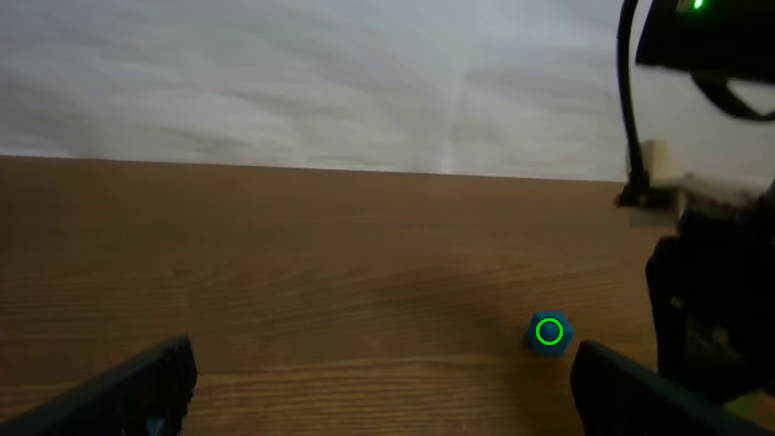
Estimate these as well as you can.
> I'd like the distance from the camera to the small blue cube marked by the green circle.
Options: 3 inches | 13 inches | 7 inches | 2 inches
13 inches
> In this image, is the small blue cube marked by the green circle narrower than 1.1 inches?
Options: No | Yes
No
